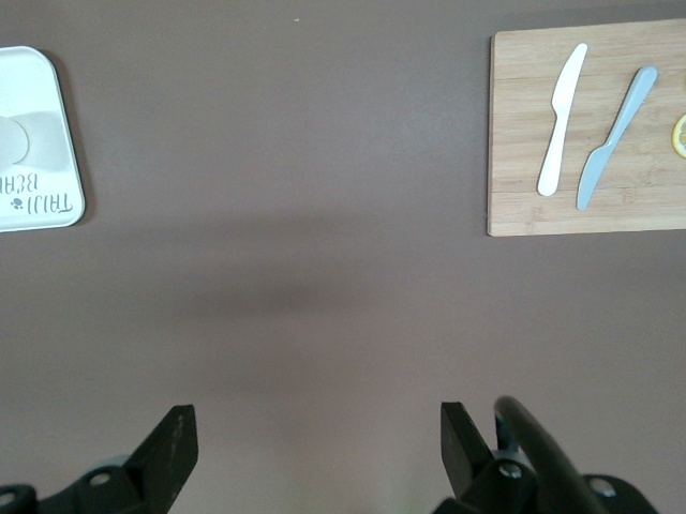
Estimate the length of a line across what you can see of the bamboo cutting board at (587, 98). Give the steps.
Real span: about 23.6 cm
Opposite edges: (587, 27), (587, 231)
Span in pixels = 231 - 27 = 204 px
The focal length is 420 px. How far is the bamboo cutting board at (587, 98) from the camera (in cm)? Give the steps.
Depth = focal length * real span / span in pixels = 420 * 23.6 / 204 = 48.6 cm
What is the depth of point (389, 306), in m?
0.56
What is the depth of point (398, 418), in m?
0.59
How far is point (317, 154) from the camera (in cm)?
52.1
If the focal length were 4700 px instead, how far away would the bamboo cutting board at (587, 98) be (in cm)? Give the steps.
Depth = focal length * real span / span in pixels = 4700 * 23.6 / 204 = 543.7 cm
